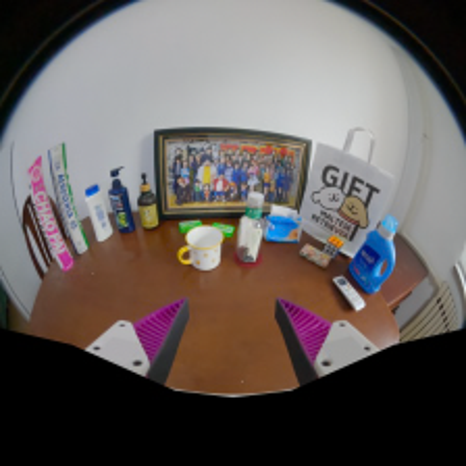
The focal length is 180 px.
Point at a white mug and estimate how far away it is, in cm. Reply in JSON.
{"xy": [202, 248], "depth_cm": 42.8}
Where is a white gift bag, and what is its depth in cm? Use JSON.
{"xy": [346, 196], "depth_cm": 50.7}
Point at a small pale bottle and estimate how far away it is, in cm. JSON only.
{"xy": [250, 236], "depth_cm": 46.0}
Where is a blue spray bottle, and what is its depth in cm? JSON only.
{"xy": [373, 259], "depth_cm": 41.4}
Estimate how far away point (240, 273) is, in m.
0.490
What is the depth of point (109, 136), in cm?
50.4
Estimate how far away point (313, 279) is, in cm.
48.3
